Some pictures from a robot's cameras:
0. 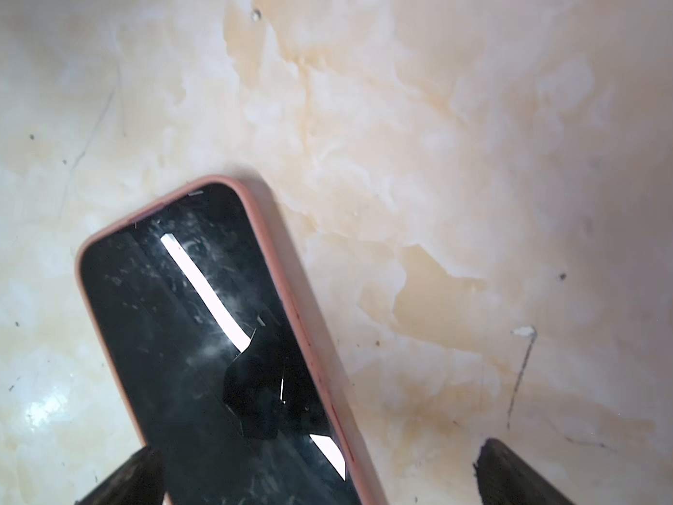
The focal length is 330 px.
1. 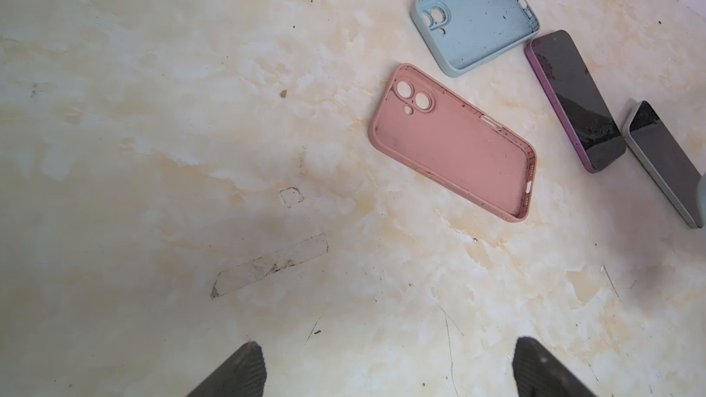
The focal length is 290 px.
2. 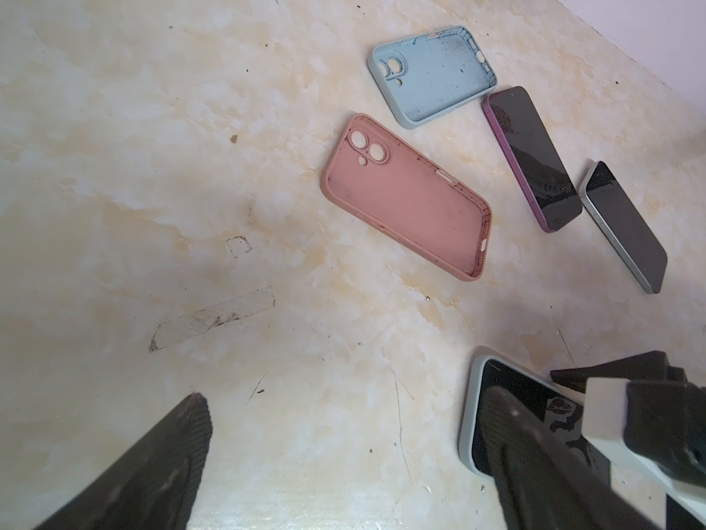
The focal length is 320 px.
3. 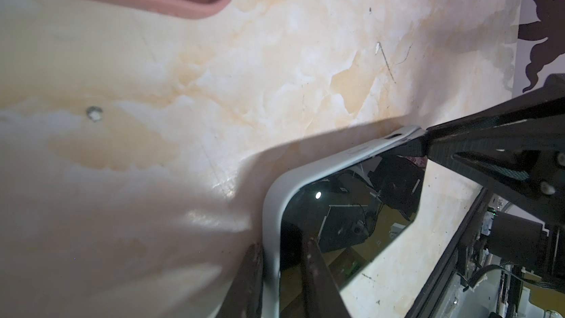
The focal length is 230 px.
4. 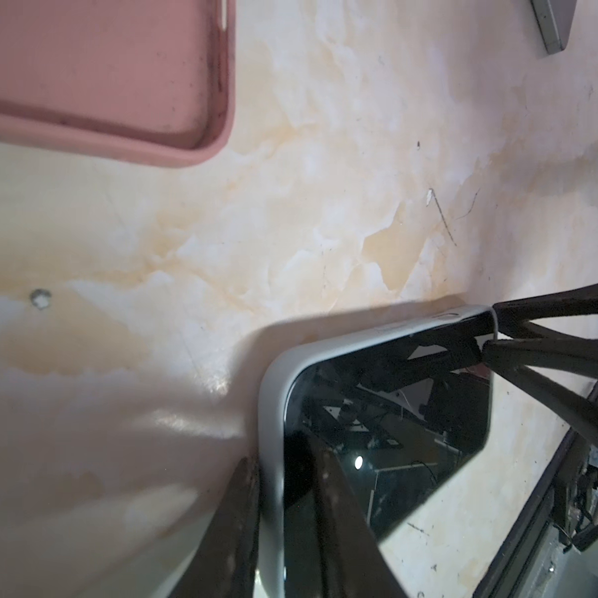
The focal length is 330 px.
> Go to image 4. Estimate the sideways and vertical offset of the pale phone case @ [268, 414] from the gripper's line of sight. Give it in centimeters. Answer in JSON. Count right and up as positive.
{"right_cm": -0.3, "up_cm": 1.9}
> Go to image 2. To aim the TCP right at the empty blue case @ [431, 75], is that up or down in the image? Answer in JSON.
{"answer": "up"}
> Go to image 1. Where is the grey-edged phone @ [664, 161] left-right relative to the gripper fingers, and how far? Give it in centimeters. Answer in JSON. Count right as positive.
{"right_cm": 32.7}
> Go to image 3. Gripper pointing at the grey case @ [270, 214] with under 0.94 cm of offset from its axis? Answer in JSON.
{"answer": false}
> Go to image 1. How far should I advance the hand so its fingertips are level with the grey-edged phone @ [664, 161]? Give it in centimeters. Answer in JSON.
{"answer_cm": 25.6}
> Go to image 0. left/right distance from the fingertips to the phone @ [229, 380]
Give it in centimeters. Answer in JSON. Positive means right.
{"right_cm": -3.1}
